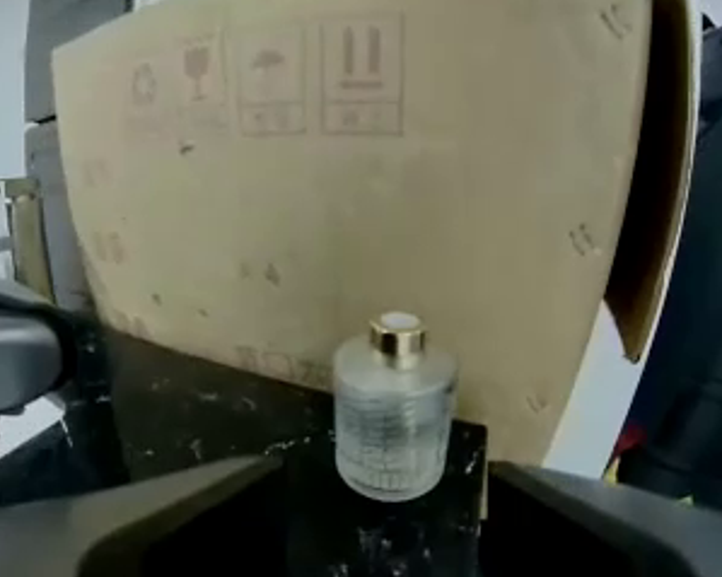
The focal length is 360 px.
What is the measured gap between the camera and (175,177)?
0.875 ft

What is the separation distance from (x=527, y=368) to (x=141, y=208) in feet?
1.11

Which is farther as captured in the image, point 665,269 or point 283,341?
point 283,341

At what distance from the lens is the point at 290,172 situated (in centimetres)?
23.3

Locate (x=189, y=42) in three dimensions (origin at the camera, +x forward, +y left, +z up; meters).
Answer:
(0.217, 0.122, 0.171)

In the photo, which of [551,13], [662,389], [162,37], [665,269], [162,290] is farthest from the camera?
[662,389]

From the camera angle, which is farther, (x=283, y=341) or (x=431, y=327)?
(x=283, y=341)

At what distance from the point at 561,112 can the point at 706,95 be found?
1.774ft

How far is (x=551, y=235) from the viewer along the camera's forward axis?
0.20m

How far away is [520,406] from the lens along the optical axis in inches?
10.10

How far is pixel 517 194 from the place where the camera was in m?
0.20

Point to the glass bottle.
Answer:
(394, 401)

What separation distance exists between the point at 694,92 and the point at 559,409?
23.3 cm

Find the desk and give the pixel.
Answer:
[187,401]

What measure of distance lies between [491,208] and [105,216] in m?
0.35

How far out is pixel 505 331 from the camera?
23.5 cm

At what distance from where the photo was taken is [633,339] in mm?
226

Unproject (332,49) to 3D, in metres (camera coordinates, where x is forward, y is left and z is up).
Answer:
(0.192, 0.019, 0.140)

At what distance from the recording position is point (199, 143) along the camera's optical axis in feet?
0.81
